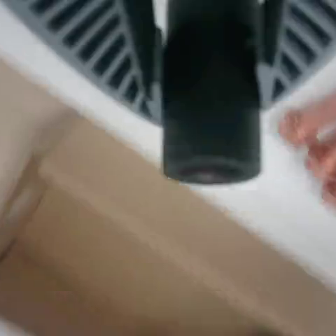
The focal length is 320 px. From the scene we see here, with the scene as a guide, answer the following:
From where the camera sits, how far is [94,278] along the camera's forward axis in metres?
0.290

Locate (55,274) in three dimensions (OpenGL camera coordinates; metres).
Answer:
(-0.101, -0.095, -0.289)

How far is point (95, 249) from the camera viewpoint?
0.987 feet

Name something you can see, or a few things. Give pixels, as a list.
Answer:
- black sleeve (210, 91)

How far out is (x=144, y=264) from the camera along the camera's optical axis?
0.958 feet

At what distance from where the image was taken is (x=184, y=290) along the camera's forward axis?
0.924 ft

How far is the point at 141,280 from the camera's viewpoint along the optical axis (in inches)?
11.32

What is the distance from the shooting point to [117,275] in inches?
11.45

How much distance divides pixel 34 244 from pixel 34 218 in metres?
0.025

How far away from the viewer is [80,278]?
290mm

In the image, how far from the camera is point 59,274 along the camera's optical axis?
29.0cm

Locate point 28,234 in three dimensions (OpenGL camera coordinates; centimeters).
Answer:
(-13.3, -6.4, -30.8)
